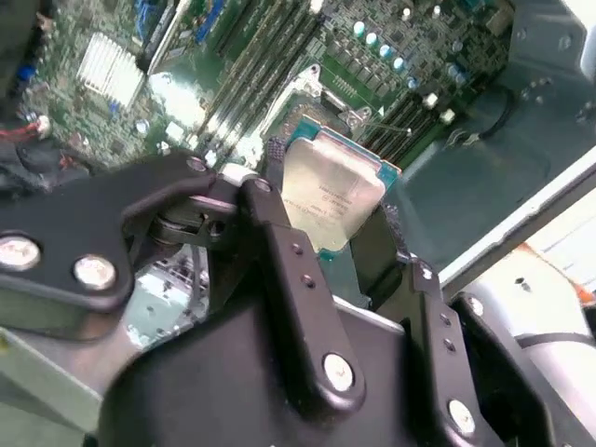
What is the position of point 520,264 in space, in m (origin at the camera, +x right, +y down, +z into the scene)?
(0.239, 0.045, 0.391)

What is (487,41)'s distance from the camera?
283 mm

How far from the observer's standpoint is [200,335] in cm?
6.5

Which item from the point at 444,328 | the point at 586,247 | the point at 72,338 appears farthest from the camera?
the point at 586,247

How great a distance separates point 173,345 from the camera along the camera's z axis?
61 mm

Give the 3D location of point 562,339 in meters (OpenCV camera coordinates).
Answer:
(0.239, 0.106, 0.328)

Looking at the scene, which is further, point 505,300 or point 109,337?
point 505,300

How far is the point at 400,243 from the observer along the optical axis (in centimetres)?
13.2

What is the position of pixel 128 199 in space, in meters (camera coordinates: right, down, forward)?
(-0.037, -0.005, 0.081)

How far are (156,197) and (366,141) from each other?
0.865 feet

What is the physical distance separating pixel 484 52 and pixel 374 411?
0.31 metres

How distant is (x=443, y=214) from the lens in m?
0.26

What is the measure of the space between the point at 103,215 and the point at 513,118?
0.27 m

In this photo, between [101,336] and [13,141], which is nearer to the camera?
[101,336]

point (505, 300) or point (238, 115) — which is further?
point (505, 300)

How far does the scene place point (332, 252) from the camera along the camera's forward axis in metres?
0.16

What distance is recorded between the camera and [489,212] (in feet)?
0.71

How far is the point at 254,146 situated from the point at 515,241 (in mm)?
217

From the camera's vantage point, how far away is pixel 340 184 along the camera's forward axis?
0.471 ft

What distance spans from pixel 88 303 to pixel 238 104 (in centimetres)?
27.7

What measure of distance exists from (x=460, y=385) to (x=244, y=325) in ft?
0.15

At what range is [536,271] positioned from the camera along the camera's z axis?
0.39 m

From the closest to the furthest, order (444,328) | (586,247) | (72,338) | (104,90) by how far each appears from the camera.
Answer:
1. (72,338)
2. (444,328)
3. (104,90)
4. (586,247)
